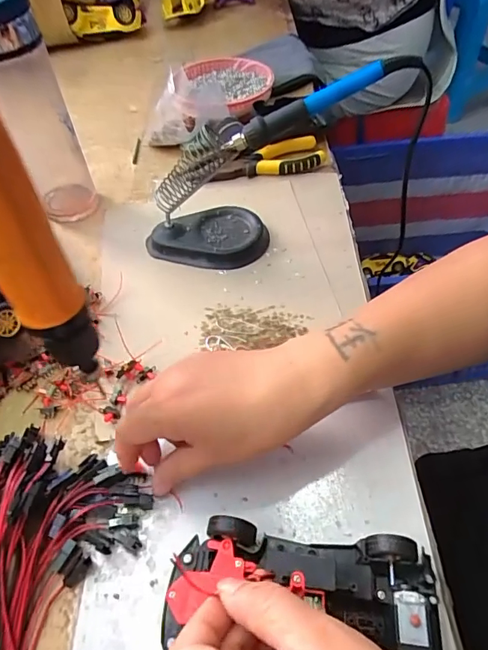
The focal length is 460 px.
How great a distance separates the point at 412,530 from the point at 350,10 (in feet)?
3.21

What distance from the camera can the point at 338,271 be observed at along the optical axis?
43.0cm

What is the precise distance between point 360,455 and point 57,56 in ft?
2.69

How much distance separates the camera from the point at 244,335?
384 mm

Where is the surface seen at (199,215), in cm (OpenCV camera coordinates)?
(-4.6, -11.2, 46.6)

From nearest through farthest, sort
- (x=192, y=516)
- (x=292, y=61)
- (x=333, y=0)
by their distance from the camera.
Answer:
(x=192, y=516)
(x=292, y=61)
(x=333, y=0)

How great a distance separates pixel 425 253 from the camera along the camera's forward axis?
1394 millimetres

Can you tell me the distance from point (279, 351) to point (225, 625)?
0.15m

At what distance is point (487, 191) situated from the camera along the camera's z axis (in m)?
1.27

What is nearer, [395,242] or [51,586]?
[51,586]

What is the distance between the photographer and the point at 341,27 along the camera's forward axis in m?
0.93

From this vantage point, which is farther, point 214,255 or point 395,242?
point 395,242

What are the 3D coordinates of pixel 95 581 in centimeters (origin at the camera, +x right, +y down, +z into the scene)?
(-9.0, 15.5, 27.7)

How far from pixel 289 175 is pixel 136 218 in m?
0.18

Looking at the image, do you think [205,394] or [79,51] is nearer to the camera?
[205,394]

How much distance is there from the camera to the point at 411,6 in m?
0.91

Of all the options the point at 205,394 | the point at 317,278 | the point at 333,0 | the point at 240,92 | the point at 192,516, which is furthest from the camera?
the point at 333,0

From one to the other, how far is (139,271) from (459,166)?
1097 mm

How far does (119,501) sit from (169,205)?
0.851ft

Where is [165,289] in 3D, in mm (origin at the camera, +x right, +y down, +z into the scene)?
(-74, -34, 429)

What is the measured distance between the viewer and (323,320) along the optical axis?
386mm

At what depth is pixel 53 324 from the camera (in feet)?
0.70

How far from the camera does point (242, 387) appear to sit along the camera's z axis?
10.49 inches
